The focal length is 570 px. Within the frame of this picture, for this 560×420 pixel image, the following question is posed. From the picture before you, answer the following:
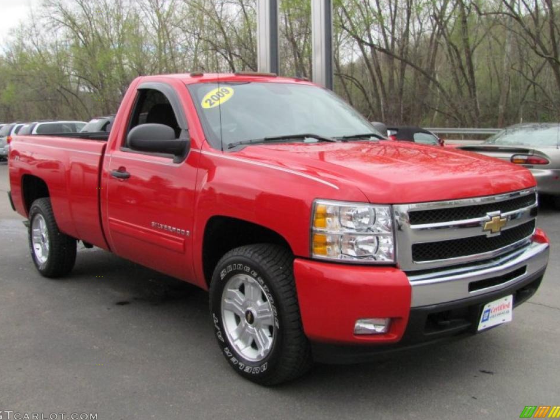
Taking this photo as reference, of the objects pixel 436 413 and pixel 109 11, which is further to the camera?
pixel 109 11

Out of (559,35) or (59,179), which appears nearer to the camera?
(59,179)

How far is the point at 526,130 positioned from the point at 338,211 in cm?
864

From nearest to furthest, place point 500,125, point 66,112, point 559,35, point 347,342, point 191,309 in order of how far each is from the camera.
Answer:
point 347,342 < point 191,309 < point 559,35 < point 500,125 < point 66,112

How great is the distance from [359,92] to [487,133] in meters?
17.5

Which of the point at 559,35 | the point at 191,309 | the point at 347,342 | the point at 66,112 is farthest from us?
the point at 66,112

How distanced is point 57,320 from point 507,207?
3569 mm

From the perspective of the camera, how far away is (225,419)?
3.07 m

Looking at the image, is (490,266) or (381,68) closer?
(490,266)

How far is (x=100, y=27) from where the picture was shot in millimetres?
42554

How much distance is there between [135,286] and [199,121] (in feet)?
7.82

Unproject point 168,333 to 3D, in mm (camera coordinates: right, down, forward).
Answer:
(-862, 957, 4386)

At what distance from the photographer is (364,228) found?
2.91 metres

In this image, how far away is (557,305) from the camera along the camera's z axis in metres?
4.90

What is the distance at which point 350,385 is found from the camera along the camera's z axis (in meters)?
3.47

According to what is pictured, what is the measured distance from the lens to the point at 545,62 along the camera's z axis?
28.1 meters

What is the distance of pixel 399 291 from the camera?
283 cm

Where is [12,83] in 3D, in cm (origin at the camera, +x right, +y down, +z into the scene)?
(-2409, -1142, 5102)

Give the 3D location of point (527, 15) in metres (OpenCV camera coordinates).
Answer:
(10.62, -8.35, 24.26)

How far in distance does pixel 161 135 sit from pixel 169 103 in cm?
73

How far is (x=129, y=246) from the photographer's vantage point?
4559 mm

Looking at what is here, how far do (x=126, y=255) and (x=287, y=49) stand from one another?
85.3 feet

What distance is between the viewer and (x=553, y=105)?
26587mm
